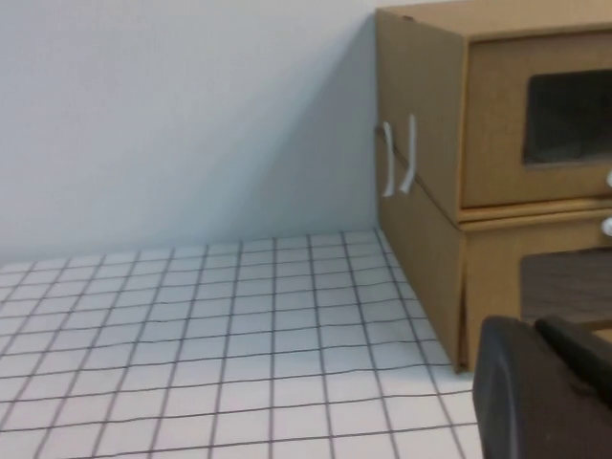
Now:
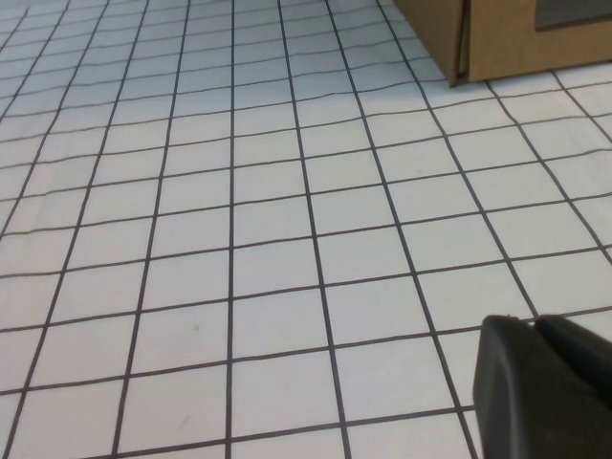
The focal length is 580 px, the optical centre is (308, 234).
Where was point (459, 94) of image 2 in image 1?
[463, 381]
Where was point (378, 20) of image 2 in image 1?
[394, 296]
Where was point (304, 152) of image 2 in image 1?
[332, 430]
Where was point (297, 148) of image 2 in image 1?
[326, 425]
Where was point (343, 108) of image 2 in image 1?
[365, 386]
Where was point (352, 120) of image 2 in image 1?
[373, 400]
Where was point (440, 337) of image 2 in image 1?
out of view
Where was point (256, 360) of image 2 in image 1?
out of view
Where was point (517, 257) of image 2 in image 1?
out of view
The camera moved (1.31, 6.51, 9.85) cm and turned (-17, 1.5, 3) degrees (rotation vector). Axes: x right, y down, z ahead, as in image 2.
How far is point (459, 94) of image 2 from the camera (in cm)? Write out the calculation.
Same point in image 1: (463, 381)
Lens distortion: small
Corrected for the turn = (463, 381) rotated by (17, -1.5, -3) degrees = (446, 198)
Shift in y = 198 - 94 = 104 px
Pixels from centre = 198 - 234 = -36 px
Depth = (focal length · move down - pixels from centre · move ahead) / shift = (580 · 6.51 - (-36) · 9.85) / 104 = (3775.8 - (-354.6)) / 104 = 4130.4 / 104 = 39.7 cm
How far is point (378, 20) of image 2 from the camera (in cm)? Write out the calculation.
Same point in image 1: (394, 296)
Lens distortion: small
Corrected for the turn = (394, 296) rotated by (17, -1.5, -3) degrees = (378, 118)
Shift in y = 118 - 20 = 98 px
Pixels from centre = 118 - 234 = -116 px
Depth = (focal length · move down - pixels from centre · move ahead) / shift = (580 · 6.51 - (-116) · 9.85) / 98 = (3775.8 - (-1142.6)) / 98 = 4918.4 / 98 = 50.2 cm
